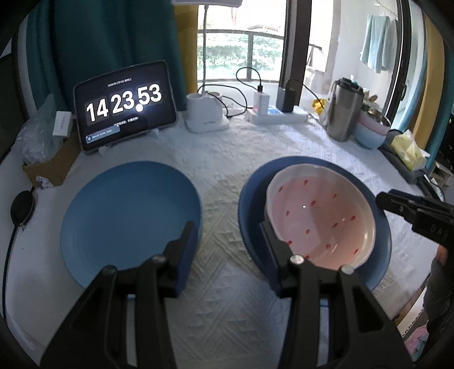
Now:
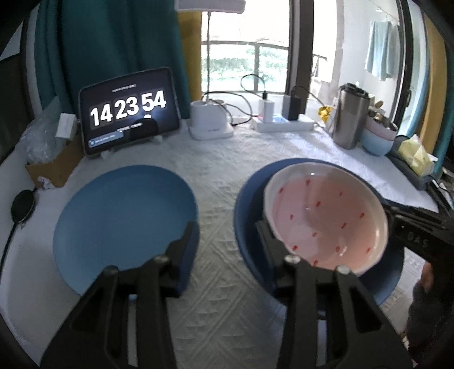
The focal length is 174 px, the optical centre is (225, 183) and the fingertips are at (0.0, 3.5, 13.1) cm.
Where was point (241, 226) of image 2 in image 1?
[245, 223]
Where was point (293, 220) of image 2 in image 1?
[289, 216]
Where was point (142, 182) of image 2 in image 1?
[142, 178]
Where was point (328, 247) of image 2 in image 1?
[320, 244]
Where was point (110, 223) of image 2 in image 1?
[112, 220]
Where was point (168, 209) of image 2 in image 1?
[170, 204]
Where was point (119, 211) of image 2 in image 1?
[121, 207]
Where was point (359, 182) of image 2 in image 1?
[353, 186]
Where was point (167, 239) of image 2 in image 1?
[166, 238]
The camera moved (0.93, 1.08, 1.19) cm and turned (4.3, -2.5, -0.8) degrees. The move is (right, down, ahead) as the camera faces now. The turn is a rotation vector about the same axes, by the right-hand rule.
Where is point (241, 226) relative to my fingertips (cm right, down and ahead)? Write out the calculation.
Same point in image 1: (245, 223)
Lens distortion: too large to triangulate
Depth ≈ 11.8 cm
Right of the camera = (x - centre x) * depth / focal length = (241 - 225) * 11.8 / 174 = 1.1 cm
Down from the camera = (y - centre y) * depth / focal length = (226 - 183) * 11.8 / 174 = 2.9 cm
From the fingertips = (right, down, depth) - fingertips = (1.1, 2.9, 11.8) - (0.0, 3.5, 13.1) = (1.1, -0.6, -1.3) cm
Between the fingers? yes
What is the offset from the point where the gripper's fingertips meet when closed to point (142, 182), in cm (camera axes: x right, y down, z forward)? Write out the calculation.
Same point in image 1: (142, 178)
Lens distortion: small
Without the rotation = (142, 178) rotated by (-4.3, 2.5, 0.8) degrees = (151, 190)
Parallax in x = 151 - 142 = 9 px, too small to triangulate
Depth ≈ 23.2 cm
Right of the camera ≈ -12.1 cm
Down from the camera ≈ -0.1 cm
From the fingertips = (right, down, depth) - fingertips = (-12.1, -0.1, 23.2) - (0.0, 3.5, 13.1) = (-12.1, -3.6, 10.1) cm
Between the fingers? no
